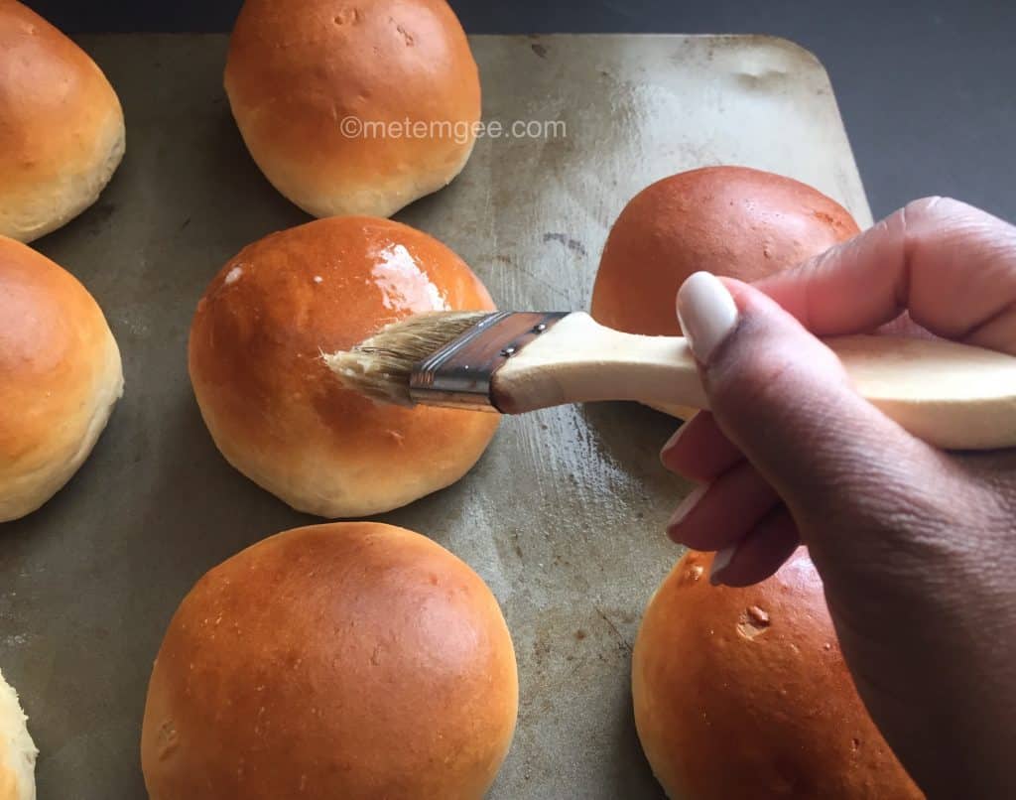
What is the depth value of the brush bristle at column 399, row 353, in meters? 0.314 m
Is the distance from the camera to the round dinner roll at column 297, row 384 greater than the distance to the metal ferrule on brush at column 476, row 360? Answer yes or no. yes
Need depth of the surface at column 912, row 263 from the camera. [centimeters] 28.2 cm
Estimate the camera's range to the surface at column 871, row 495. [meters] 0.236 m
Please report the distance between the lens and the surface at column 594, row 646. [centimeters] 36.4 cm
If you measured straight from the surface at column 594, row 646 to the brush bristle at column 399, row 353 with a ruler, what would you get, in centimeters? 10.3 cm
